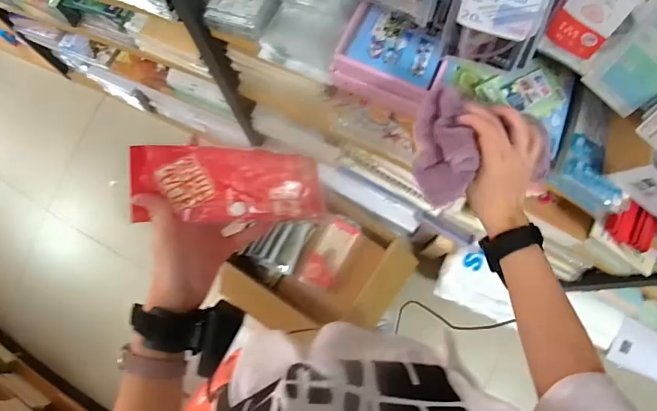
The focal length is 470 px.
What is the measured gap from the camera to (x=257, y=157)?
18.00 inches

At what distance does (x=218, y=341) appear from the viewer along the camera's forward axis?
397 mm

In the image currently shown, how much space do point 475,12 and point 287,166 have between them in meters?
0.243

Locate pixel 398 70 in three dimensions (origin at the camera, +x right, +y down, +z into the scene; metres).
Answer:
(0.088, -0.174, 0.574)

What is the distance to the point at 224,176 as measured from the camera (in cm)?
43.1

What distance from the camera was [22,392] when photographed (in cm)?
109.3

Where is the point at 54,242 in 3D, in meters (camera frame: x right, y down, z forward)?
(-0.974, 0.111, 1.434)

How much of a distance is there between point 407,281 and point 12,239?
142.6 cm

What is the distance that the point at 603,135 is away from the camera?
1.883 feet

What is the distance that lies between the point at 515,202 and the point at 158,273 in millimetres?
361

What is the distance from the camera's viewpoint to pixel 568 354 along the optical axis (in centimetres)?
39.0

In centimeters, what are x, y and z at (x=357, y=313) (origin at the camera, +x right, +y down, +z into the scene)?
(7.4, 27.7, 117.2)

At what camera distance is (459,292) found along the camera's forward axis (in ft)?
3.947

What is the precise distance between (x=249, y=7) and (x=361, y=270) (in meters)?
0.818

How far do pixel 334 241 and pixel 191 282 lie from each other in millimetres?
880

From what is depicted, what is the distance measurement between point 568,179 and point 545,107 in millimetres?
107

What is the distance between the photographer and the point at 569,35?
1.312 feet

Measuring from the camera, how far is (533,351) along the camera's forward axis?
0.411 metres
